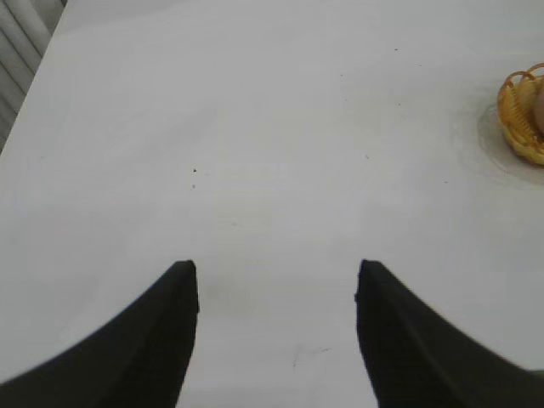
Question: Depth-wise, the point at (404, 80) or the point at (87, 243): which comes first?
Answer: Should be the point at (87, 243).

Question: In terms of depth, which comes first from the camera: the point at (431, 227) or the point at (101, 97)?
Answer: The point at (431, 227), by the look of it.

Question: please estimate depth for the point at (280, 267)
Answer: Maybe 0.368 m.

